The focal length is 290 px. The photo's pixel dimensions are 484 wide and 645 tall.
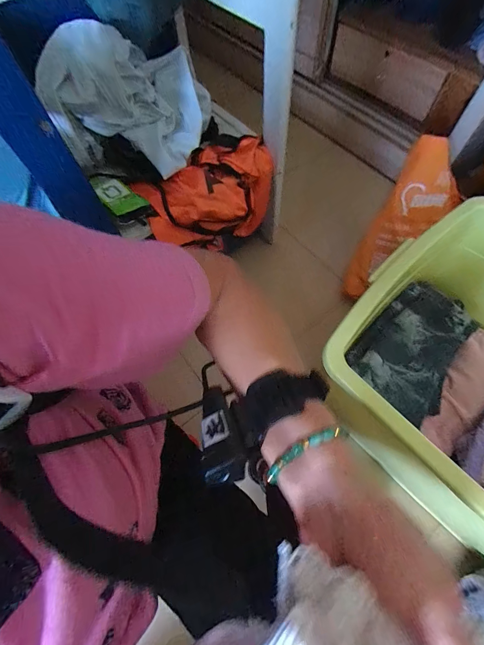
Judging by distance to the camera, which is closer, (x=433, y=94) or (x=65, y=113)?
(x=65, y=113)

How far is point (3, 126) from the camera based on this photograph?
0.34 metres

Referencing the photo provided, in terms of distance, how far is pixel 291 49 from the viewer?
48.4 centimetres

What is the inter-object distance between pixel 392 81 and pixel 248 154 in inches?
20.76

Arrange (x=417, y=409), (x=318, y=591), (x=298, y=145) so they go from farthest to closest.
(x=298, y=145) → (x=417, y=409) → (x=318, y=591)

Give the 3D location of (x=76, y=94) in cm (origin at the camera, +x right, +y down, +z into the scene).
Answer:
(-28.7, -39.6, 50.3)

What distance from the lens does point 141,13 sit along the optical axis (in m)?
0.55

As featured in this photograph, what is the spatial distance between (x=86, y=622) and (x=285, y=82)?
2.385ft

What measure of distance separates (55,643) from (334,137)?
1124mm

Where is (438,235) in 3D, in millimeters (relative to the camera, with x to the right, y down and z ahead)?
(313, -139, 462)

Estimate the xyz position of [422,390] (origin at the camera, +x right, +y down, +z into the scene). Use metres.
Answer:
(0.327, 0.123, 0.525)

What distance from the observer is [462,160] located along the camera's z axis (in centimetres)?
91.8

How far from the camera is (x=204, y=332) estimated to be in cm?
27.0

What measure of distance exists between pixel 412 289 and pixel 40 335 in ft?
2.09

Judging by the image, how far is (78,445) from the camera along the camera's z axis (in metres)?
0.19

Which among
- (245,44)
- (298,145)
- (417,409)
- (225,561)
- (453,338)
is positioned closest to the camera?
(225,561)

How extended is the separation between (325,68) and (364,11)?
15.9cm

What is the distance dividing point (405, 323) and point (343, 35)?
0.96 meters

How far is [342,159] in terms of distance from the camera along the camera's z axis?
0.95 metres

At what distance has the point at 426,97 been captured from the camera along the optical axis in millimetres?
825

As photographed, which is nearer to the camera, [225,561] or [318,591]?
[318,591]

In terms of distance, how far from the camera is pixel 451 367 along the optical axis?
57.5cm

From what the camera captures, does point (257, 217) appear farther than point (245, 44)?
No
